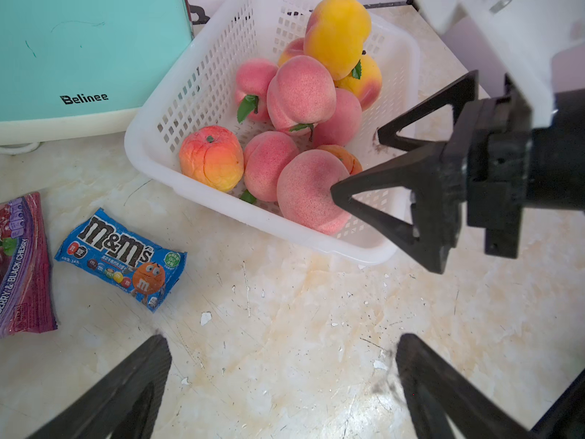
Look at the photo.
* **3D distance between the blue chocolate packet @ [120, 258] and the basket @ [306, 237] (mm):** 194
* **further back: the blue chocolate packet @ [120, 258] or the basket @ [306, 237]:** blue chocolate packet
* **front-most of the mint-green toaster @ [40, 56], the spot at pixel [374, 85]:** mint-green toaster @ [40, 56]
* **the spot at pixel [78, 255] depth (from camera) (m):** 0.24
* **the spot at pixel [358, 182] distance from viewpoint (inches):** 6
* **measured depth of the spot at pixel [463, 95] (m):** 0.19
